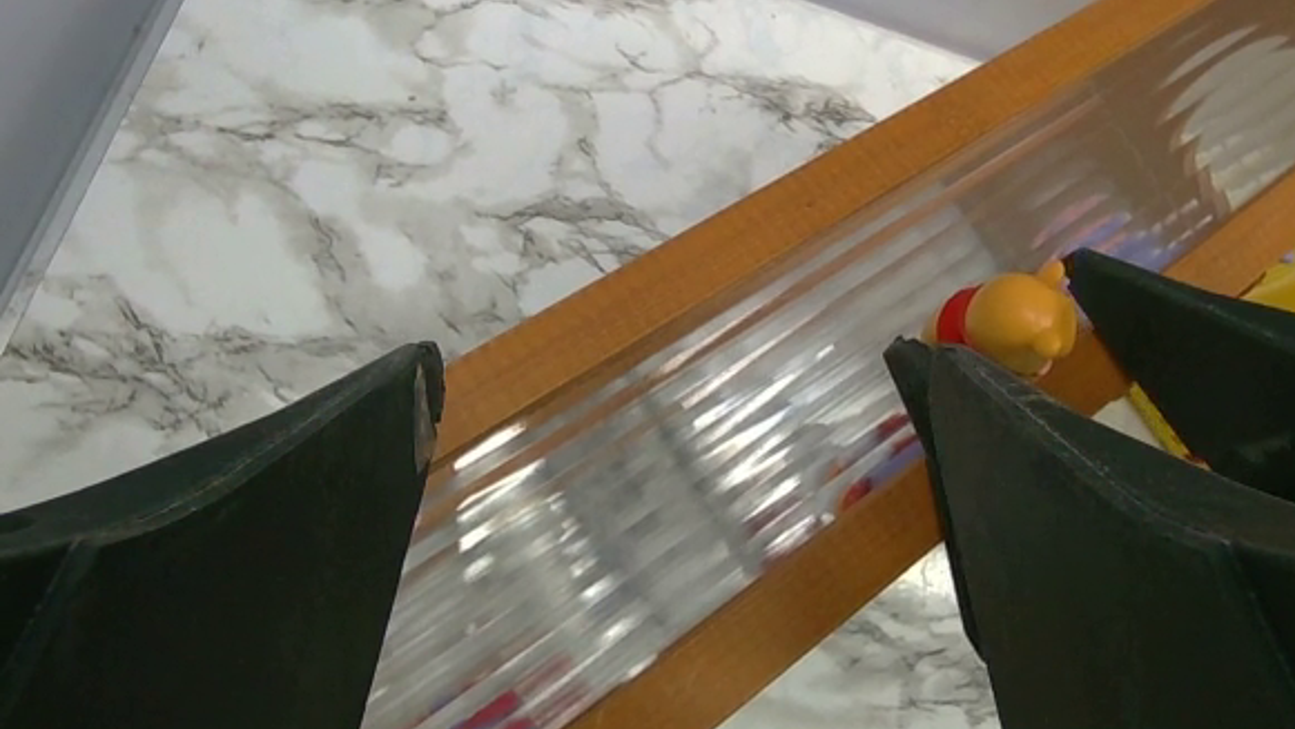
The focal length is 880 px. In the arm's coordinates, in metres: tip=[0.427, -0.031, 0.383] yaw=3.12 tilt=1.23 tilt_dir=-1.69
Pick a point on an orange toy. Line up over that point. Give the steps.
Orange toy: at (1017, 317)
Going straight down, the gripper lands at: (609, 431)
Error right in the picture ≈ 0.089 m
Error up in the picture ≈ 0.023 m
Picture right, in the arm's axes = (cos(yaw), sin(yaw)) = (cos(3.12), sin(3.12)) = (-1.000, 0.022)
Picture up, in the arm's axes = (-sin(yaw), cos(yaw)) = (-0.022, -1.000)
Move = error right × picture right + error up × picture up = 0.089 × (-1.000, 0.022) + 0.023 × (-0.022, -1.000) = (-0.090, -0.021) m
Target = tip + move = (0.427, -0.031) + (-0.090, -0.021) = (0.337, -0.052) m
Length of the move = √((-0.090)² + (-0.021)²) = 0.092 m
Lined up before the move (within 0.02 m)? 0.092 ≥ 0.02, so no
